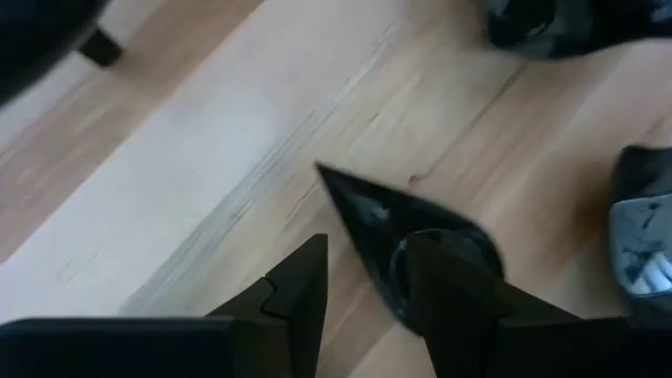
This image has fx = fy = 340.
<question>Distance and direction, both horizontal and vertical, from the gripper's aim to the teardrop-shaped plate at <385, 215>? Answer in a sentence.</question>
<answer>Lining up the fingers on the teardrop-shaped plate at <385, 215> means moving them 6 millimetres right and 7 millimetres up.</answer>
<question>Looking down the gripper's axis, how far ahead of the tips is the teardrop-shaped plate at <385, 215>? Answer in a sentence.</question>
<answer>Along the gripper's pointing direction, the teardrop-shaped plate at <385, 215> lies ahead of the fingertips by 13 millimetres.</answer>
